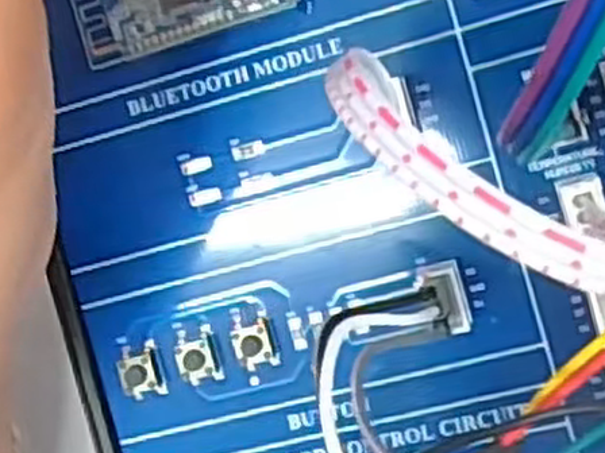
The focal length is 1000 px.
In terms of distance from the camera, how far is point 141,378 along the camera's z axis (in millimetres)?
170

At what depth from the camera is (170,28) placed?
16.1 cm

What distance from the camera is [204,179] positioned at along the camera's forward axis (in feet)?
0.549

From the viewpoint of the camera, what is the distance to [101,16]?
0.163 metres

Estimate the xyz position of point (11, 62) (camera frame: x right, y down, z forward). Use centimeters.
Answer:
(-2.8, -1.6, 9.6)

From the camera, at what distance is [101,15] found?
16.3cm

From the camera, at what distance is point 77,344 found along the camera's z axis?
0.174 meters

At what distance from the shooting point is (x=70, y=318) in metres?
0.173

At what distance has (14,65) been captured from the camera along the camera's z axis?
9.7cm

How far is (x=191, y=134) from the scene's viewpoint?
0.545 ft
